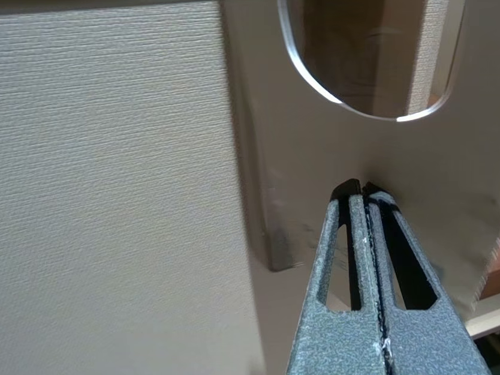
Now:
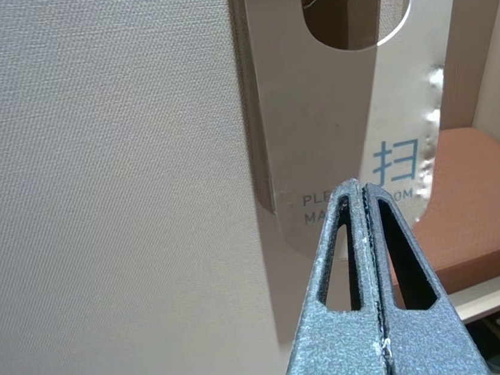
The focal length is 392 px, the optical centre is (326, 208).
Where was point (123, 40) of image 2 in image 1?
[73, 60]
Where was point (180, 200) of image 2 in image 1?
[155, 249]
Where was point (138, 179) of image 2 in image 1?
[99, 228]
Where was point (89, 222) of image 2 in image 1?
[38, 278]
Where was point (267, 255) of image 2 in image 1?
[259, 303]
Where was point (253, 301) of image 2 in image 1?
[241, 349]
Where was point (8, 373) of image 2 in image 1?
out of view
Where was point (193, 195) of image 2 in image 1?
[171, 243]
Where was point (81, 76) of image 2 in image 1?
[16, 107]
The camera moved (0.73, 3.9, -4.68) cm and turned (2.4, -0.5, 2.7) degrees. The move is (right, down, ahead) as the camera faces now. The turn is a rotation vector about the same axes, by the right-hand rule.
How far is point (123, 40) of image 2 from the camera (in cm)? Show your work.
Match in image 1: (73, 60)
Lens distortion: small
With the camera's turn undone = (73, 60) rotated by (-2.4, 0.5, -2.7) degrees = (75, 91)
Disparity in y = 91 - 40 = 51 px
Pixels from centre = 91 - 208 = -117 px
Depth = (focal length × move down - pixels from centre × move ahead) / disparity = (392 × 3.9 - (-117) × (-4.68)) / 51 = (1528.8 - 547.56) / 51 = 981.24 / 51 = 19.2 cm
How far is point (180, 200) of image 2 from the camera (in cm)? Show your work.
Match in image 1: (155, 249)
Lens distortion: small
With the camera's turn undone = (155, 249) rotated by (-2.4, 0.5, -2.7) degrees = (161, 273)
Disparity in y = 273 - 200 = 73 px
Pixels from centre = 273 - 208 = 65 px
Depth = (focal length × move down - pixels from centre × move ahead) / disparity = (392 × 3.9 - 65 × (-4.68)) / 73 = (1528.8 - (-304.2)) / 73 = 1833 / 73 = 25.1 cm
